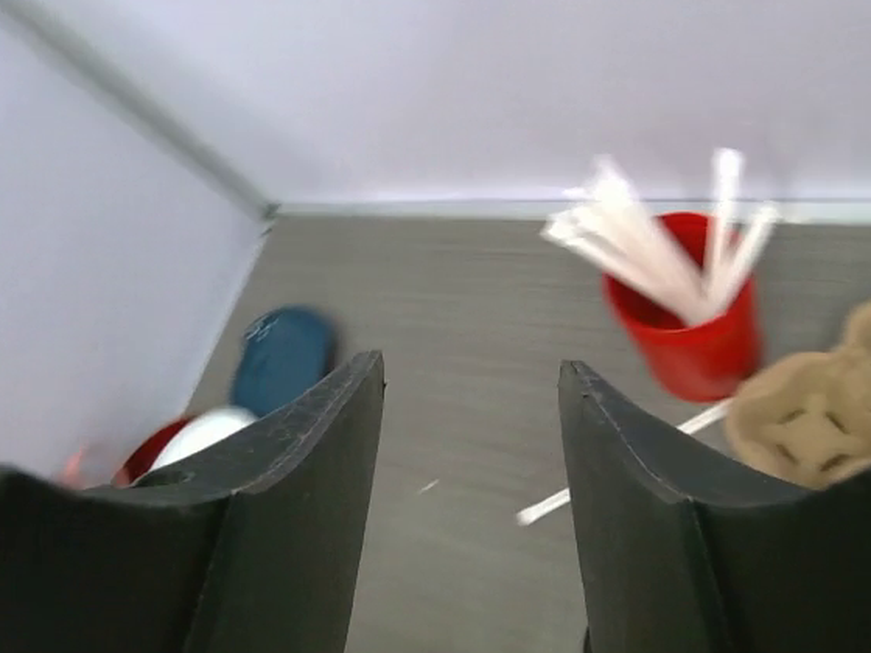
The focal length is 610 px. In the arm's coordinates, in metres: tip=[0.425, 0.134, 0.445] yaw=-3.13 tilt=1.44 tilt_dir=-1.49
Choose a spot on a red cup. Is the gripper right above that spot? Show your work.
Red cup: at (700, 361)
Going straight down, the gripper lands at: (707, 582)
Error right in the picture ~ 0.033 m
Error up in the picture ~ 0.150 m
Picture right, in the arm's axes = (cos(yaw), sin(yaw)) = (cos(-3.13), sin(-3.13)) = (-1.000, -0.012)
Picture up, in the arm's axes = (-sin(yaw), cos(yaw)) = (0.012, -1.000)
Move = error right * picture right + error up * picture up = 0.033 * (-1.000, -0.012) + 0.150 * (0.012, -1.000) = (-0.031, -0.150) m
New position = tip + move = (0.425, 0.134) + (-0.031, -0.150) = (0.394, -0.016) m
Distance to move = sqrt((-0.031)**2 + (-0.150)**2) = 0.153 m
Lined up (within 0.02 m)? 0.153 >= 0.02, so no
